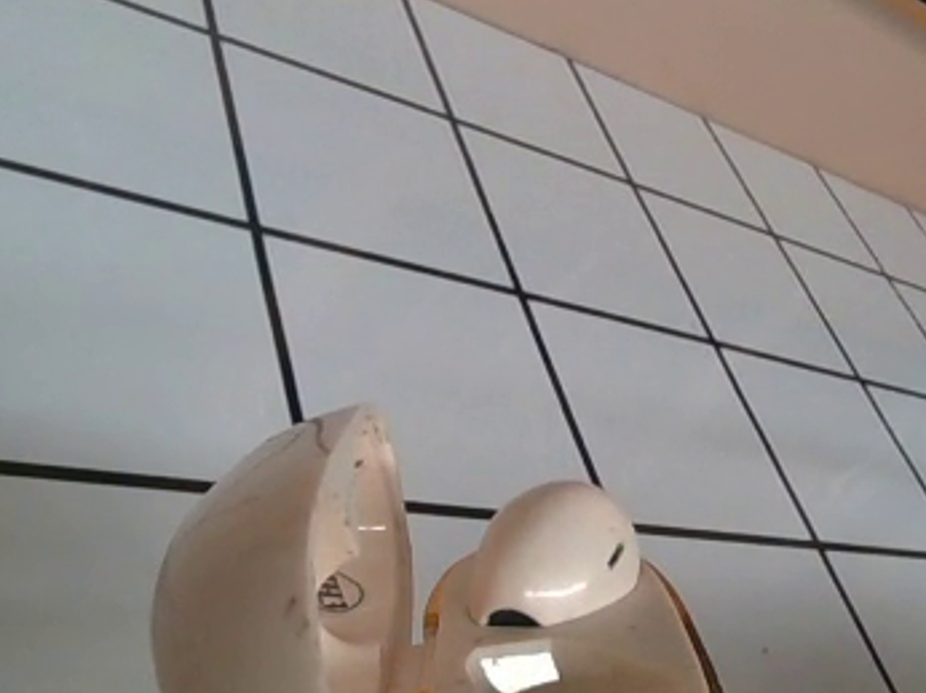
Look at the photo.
Measuring x from the photo's centre, increasing to the left, is the lid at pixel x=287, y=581's horizontal error negative or positive?
Answer:
positive
Sliding the earbud at pixel x=560, y=555 toward the lid? Push it left or right, as the camera sees it?
Answer:
left
